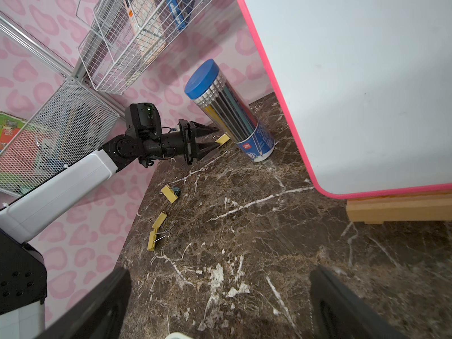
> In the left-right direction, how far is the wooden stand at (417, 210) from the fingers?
Right 182 mm
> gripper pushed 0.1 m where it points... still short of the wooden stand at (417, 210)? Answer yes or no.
No
